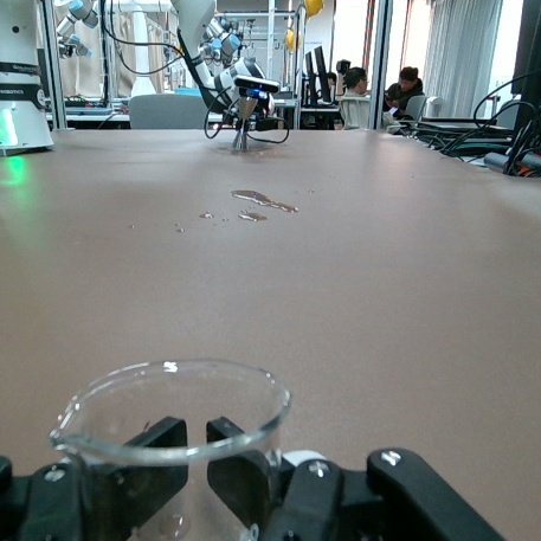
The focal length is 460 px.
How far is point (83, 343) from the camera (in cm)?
27.3
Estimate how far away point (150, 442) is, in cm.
13.1
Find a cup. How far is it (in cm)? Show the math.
Location: (145, 482)
Endpoints: (59, 450), (278, 450)
Span in pixels = 278 - 59 = 219 px
Actual span: about 5.5 cm
Depth = focal length * actual span / span in pixels = 460 * 5.5 / 219 = 11.6 cm
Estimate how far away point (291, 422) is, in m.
0.210
